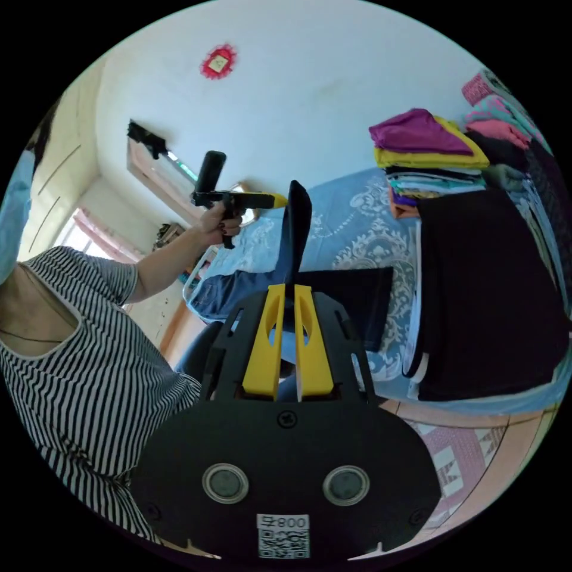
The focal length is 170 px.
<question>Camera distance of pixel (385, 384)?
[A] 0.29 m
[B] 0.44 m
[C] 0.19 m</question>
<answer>B</answer>
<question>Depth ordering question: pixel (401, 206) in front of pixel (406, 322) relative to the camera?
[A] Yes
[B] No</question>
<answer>B</answer>
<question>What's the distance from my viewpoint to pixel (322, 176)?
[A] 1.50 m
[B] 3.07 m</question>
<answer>A</answer>
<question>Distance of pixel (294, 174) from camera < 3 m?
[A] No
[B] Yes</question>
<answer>B</answer>
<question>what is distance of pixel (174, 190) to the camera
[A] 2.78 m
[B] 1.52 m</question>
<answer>A</answer>
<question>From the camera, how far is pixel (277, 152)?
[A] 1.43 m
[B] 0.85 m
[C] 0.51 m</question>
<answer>A</answer>
